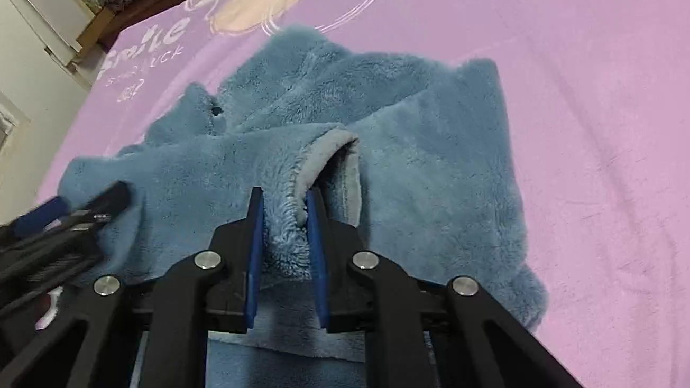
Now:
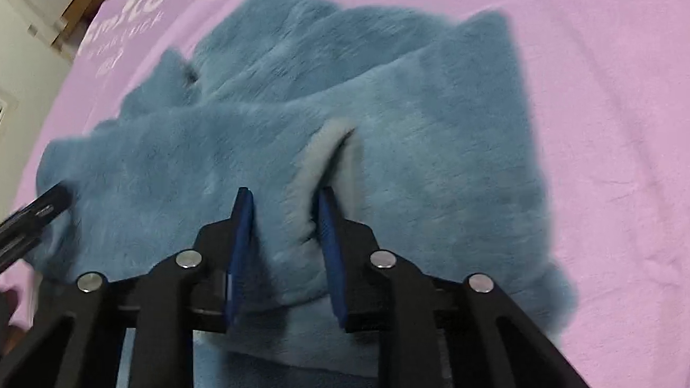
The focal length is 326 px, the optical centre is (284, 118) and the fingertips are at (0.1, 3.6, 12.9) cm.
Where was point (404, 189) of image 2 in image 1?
[401, 209]
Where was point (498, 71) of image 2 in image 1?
[482, 111]
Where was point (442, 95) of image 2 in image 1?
[435, 132]
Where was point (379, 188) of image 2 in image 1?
[381, 208]
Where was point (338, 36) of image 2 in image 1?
[347, 79]
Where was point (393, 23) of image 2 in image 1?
[394, 68]
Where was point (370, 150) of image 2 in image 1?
[375, 177]
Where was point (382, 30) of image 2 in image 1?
[385, 74]
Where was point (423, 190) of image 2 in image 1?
[417, 209]
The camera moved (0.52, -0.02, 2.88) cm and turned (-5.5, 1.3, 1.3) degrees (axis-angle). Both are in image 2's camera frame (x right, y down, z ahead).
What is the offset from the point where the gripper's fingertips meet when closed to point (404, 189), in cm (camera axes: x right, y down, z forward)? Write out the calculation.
Same point in image 1: (401, 209)
Lens distortion: too large to triangulate
Estimated depth ≈ 11.7 cm
Right of the camera ≈ 4.6 cm
Down from the camera ≈ 2.7 cm
Offset = (right, down, depth) − fingertips = (4.6, 2.7, 11.7) − (0.1, 3.6, 12.9) = (4.5, -0.9, -1.2) cm
Between the fingers? maybe
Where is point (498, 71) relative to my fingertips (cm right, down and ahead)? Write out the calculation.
Same point in image 1: (482, 111)
Lens distortion: too large to triangulate
Estimated depth ≈ 11.9 cm
Right of the camera ≈ 9.4 cm
Down from the camera ≈ -2.0 cm
Offset = (right, down, depth) − fingertips = (9.4, -2.0, 11.9) − (0.1, 3.6, 12.9) = (9.3, -5.6, -1.0) cm
Between the fingers? no
